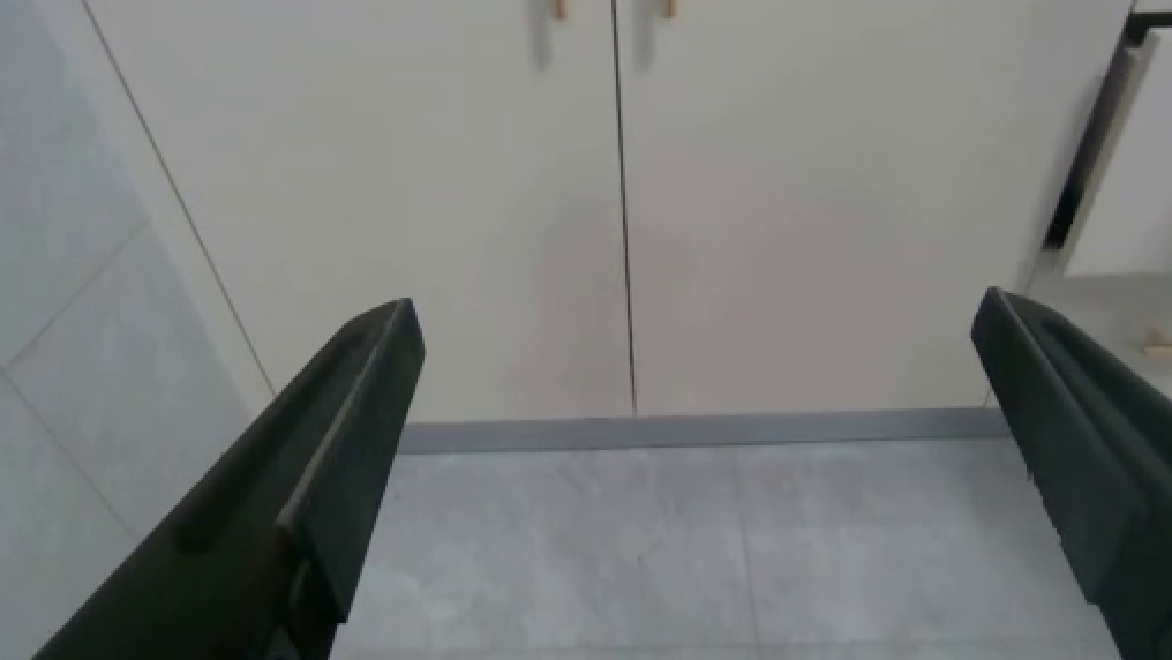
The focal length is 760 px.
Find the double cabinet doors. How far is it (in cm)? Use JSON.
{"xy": [600, 116], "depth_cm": 65.3}
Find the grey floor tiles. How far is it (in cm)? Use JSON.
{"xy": [672, 552], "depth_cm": 90.6}
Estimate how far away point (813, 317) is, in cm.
82.1
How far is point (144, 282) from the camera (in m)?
0.674
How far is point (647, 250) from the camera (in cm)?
75.2
